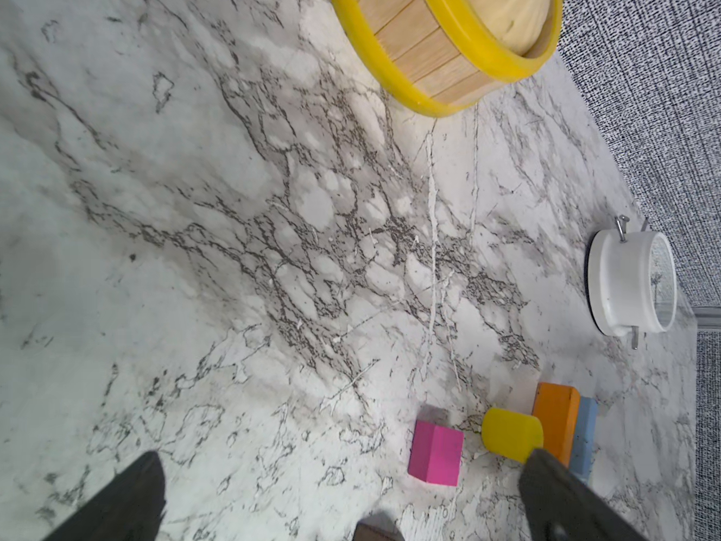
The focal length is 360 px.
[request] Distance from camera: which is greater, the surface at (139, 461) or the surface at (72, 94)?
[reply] surface at (72, 94)
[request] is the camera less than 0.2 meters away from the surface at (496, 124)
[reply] No
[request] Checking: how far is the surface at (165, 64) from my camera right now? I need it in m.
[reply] 0.149
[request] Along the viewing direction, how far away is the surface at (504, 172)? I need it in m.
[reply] 0.321
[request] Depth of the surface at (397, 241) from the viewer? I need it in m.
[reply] 0.231
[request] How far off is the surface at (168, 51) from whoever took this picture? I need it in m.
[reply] 0.150
